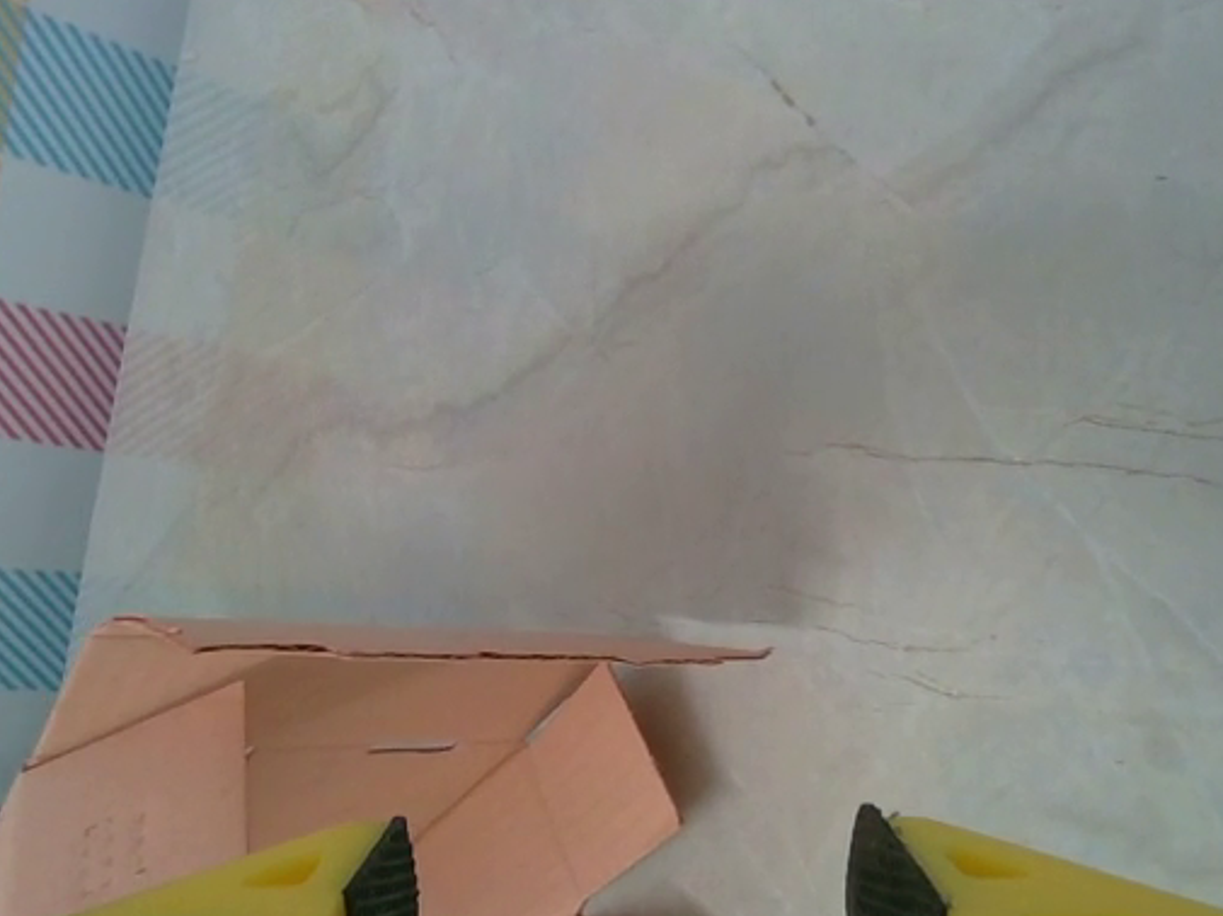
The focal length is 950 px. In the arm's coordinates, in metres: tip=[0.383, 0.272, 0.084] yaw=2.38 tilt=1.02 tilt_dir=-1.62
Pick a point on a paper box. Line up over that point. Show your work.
Paper box: at (204, 742)
Going straight down, the gripper lands at: (989, 821)
Error right in the image: about -0.090 m
Error up in the image: about 0.013 m
Image right, in the arm's axes = (cos(yaw), sin(yaw)) = (cos(2.38), sin(2.38)) = (-0.724, 0.690)
Image up, in the arm's axes = (-sin(yaw), cos(yaw)) = (-0.690, -0.724)
Move = error right * image right + error up * image up = -0.090 * (-0.724, 0.690) + 0.013 * (-0.690, -0.724) = (0.056, -0.072) m
Target = tip + move = (0.383, 0.272) + (0.056, -0.072) = (0.439, 0.200) m
Distance to move = sqrt(0.056^2 + (-0.072)^2) = 0.091 m
Lined up already (within 0.02 m)? 0.091 >= 0.02, so no
